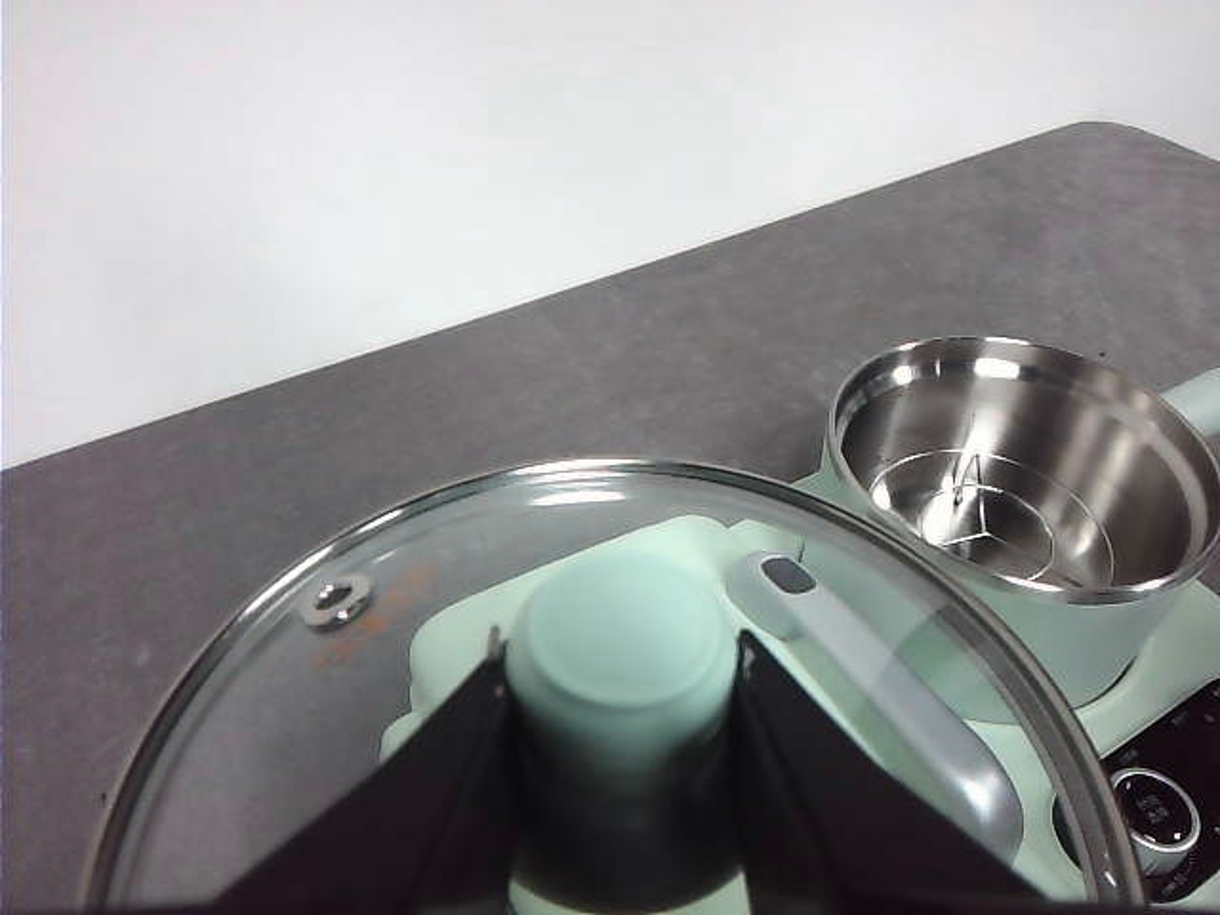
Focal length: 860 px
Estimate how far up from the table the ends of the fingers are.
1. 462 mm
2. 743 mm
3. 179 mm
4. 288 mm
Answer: 4
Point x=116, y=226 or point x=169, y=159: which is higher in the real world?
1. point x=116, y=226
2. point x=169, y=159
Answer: 2
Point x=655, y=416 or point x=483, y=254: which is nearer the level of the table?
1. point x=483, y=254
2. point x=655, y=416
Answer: 2
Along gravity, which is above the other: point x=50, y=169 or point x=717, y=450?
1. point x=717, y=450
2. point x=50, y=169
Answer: 2
